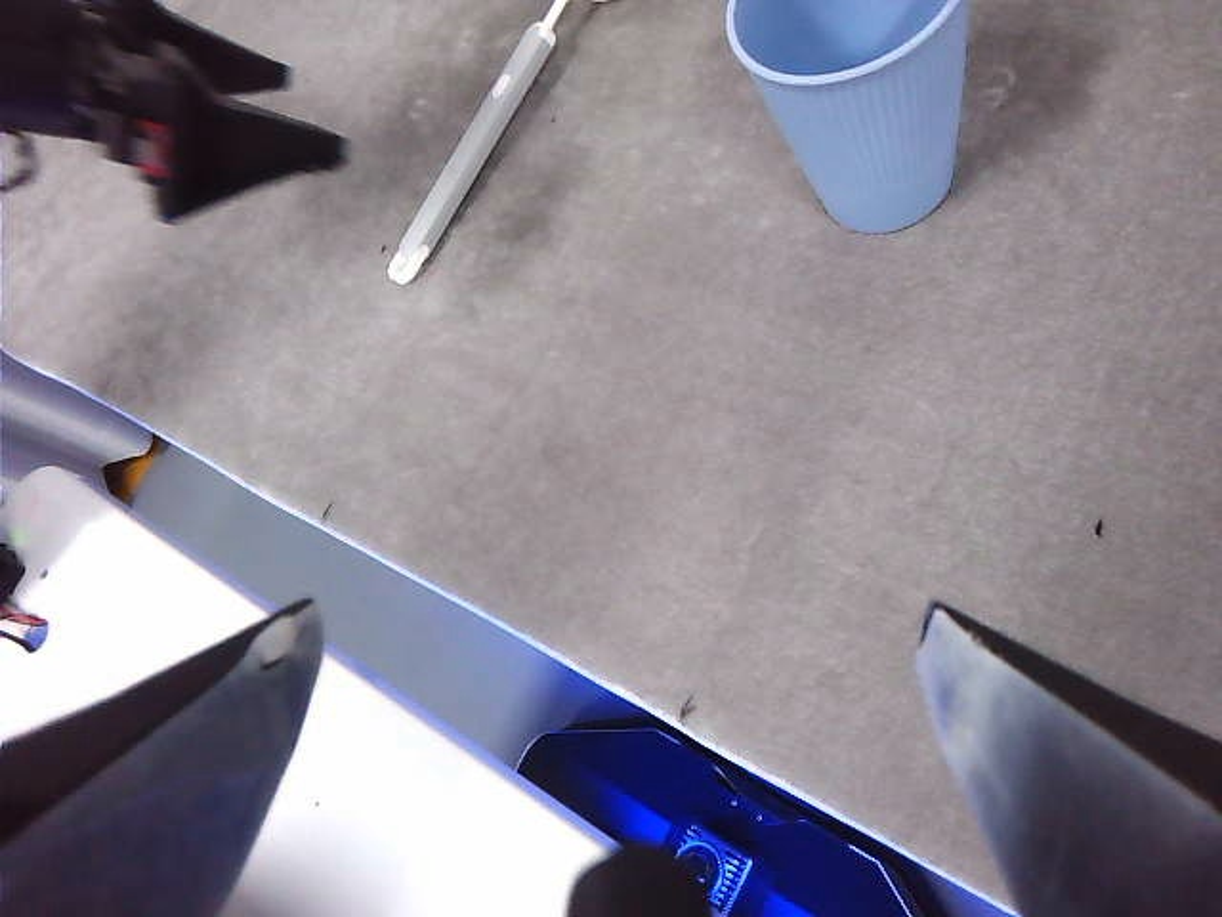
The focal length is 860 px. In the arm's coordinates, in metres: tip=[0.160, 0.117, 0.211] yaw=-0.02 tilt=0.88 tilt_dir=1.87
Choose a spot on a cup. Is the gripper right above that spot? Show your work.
Cup: at (869, 115)
Going straight down, the gripper lands at: (826, 770)
Gap right in the picture ≈ 0.048 m
Gap up in the picture ≈ 0.201 m
Picture right, in the arm's axes = (cos(yaw), sin(yaw)) = (cos(-0.02), sin(-0.02)) = (1.000, -0.020)
Picture up, in the arm's axes = (-sin(yaw), cos(yaw)) = (0.020, 1.000)
Move = gap right * picture right + gap up * picture up = 0.048 * (1.000, -0.020) + 0.201 * (0.020, 1.000) = (0.052, 0.200) m
New position = tip + move = (0.160, 0.117) + (0.052, 0.200) = (0.212, 0.317) m
Distance to move = sqrt(0.052^2 + 0.200^2) = 0.207 m
Lined up (within 0.02 m)? 0.207 >= 0.02, so no
